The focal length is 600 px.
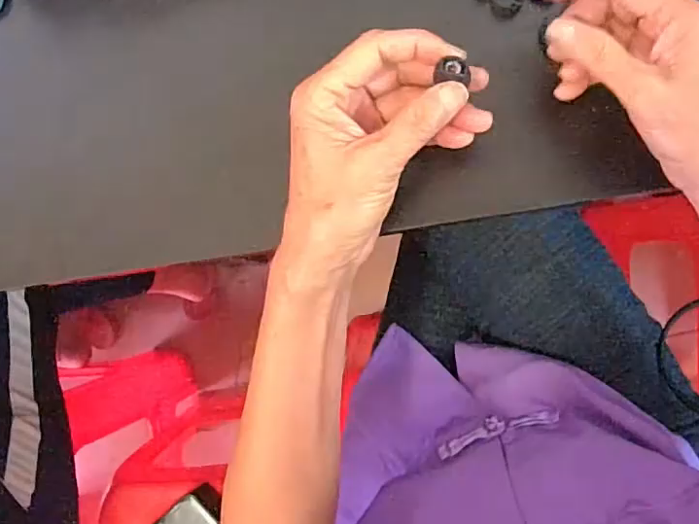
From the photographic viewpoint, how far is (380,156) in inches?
10.17

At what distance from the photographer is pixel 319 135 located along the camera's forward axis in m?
0.26

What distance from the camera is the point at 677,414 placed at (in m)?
0.40

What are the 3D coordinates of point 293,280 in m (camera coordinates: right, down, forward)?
(-0.026, 0.008, 0.277)

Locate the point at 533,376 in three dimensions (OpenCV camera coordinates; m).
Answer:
(0.131, 0.084, 0.411)

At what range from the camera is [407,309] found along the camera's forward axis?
481 millimetres

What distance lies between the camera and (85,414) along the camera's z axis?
3.025 ft

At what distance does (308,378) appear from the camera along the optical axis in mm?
304

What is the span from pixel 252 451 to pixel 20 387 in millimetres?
426

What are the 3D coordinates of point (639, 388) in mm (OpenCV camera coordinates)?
(214, 98, 402)

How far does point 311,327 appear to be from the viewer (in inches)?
11.45

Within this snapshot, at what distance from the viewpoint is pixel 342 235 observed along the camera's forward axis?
267 millimetres

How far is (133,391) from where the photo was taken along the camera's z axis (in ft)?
3.29

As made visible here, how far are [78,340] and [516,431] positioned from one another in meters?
0.93
